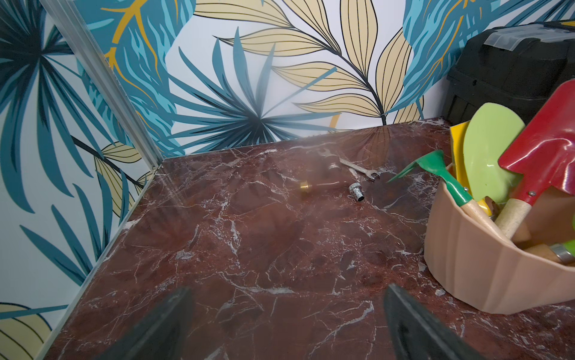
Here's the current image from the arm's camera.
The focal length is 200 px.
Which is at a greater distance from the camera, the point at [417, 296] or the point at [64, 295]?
the point at [64, 295]

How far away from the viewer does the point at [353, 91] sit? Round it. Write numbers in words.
twenty-one inches

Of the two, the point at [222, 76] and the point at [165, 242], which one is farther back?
the point at [222, 76]

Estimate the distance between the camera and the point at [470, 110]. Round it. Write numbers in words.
eighteen inches

